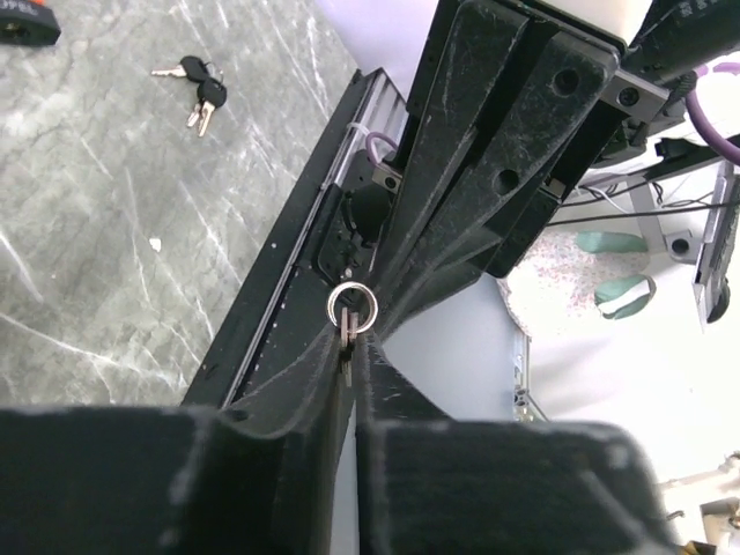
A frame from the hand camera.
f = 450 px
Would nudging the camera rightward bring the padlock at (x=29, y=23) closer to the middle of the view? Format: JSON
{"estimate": "no"}

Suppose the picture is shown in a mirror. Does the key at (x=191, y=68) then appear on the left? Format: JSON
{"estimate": "no"}

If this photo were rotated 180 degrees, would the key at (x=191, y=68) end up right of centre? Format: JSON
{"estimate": "yes"}

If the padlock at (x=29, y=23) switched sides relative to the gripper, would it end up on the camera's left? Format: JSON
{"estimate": "no"}

